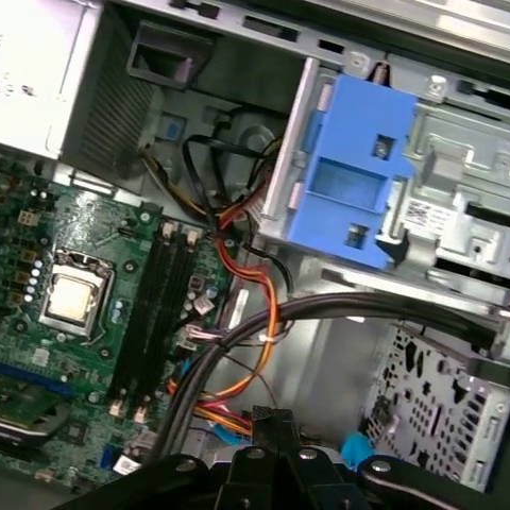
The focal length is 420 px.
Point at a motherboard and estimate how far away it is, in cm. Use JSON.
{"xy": [49, 350], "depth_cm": 35.2}
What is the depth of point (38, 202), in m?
0.347
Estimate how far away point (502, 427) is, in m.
0.198
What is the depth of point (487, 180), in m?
0.202
